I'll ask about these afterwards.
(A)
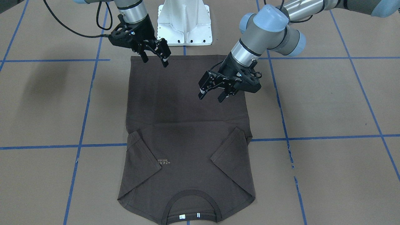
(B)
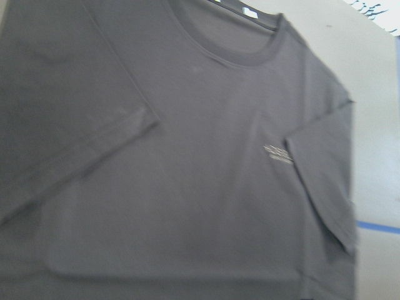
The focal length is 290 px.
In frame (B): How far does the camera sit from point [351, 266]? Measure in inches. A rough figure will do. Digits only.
16

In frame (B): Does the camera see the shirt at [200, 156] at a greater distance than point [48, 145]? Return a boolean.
true

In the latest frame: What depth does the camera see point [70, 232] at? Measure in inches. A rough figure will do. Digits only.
10

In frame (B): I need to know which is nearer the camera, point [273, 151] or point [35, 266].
point [35, 266]

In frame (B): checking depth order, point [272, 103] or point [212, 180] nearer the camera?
point [212, 180]

